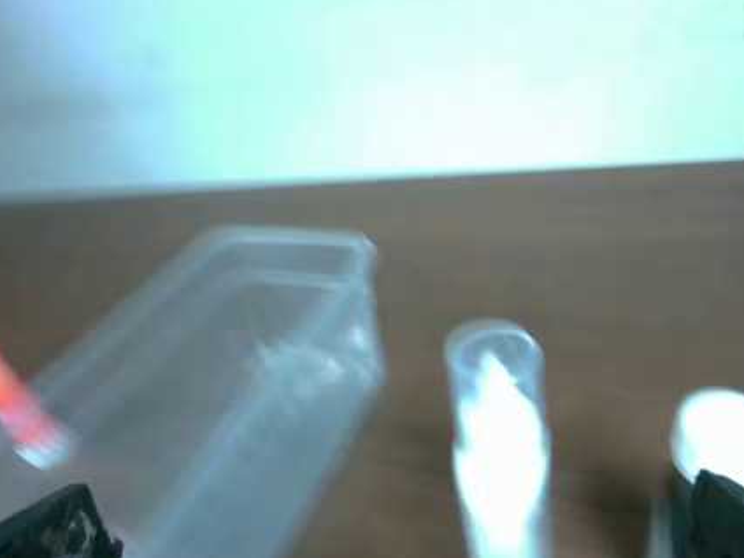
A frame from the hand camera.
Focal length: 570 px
Prompt: How far away along the pointing direction is the container located at (211, 390) from the gripper fingertips? Report lengths in centimeters. Just the number.
Response: 28.2

Prompt: Which way should I jog the tool to line it up with the container located at (211, 390), left or right?
Response: left

